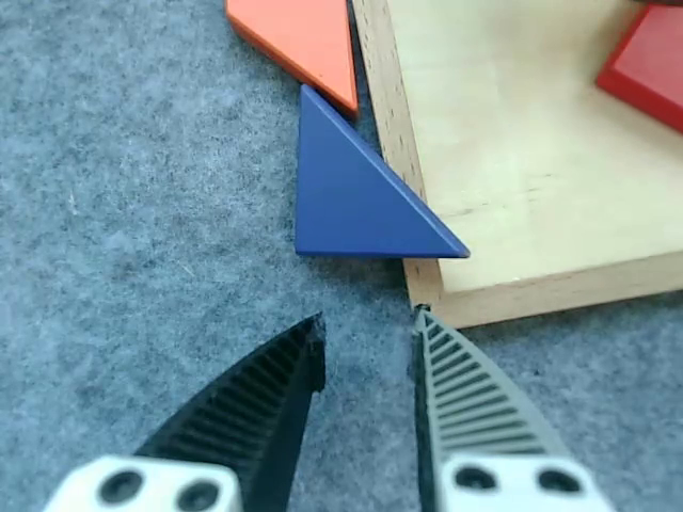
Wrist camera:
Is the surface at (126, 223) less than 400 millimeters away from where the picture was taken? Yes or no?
Yes.

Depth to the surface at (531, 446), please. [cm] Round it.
8 centimeters.

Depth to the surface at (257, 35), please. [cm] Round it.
14 centimeters.

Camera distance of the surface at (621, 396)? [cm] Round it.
13 centimeters.

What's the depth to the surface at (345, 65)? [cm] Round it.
13 centimeters.

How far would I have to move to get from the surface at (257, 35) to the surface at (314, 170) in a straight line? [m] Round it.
0.04 meters.

